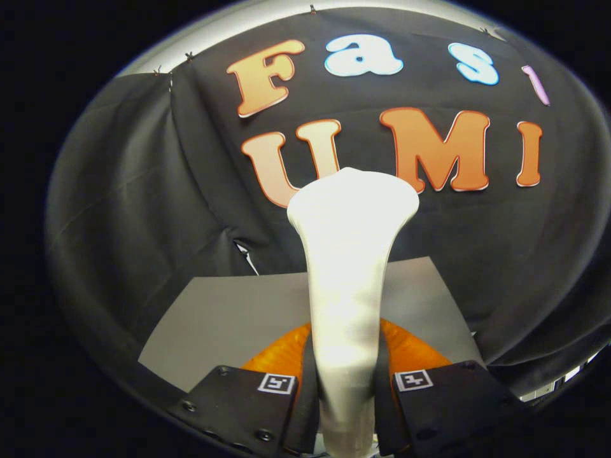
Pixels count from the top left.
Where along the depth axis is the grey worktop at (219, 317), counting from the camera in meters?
0.269 m
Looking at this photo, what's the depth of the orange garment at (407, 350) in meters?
0.081 m
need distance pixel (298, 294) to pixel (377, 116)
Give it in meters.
0.592 m
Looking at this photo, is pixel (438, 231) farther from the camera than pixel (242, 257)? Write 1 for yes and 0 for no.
0
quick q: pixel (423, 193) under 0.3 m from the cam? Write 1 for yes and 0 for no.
0
